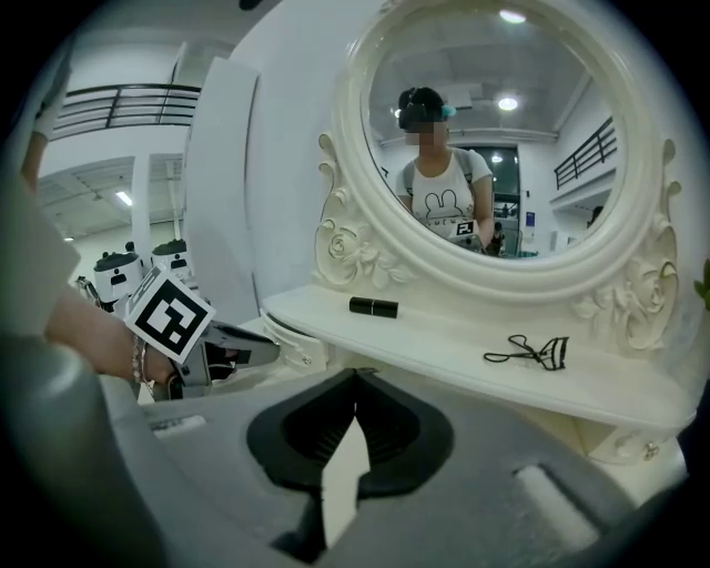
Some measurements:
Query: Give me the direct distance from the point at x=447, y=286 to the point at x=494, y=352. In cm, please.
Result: 10.4 cm.
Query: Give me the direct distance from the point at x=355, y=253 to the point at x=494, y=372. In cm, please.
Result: 25.9 cm.
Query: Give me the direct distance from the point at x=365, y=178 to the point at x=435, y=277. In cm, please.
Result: 18.7 cm.
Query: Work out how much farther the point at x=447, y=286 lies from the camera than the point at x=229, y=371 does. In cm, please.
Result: 6.0 cm.
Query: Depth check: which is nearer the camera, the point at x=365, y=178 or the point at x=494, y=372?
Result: The point at x=494, y=372.
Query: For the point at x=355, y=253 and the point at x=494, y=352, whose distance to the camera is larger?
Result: The point at x=355, y=253.
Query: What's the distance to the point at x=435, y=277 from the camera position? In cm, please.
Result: 22.2 cm.
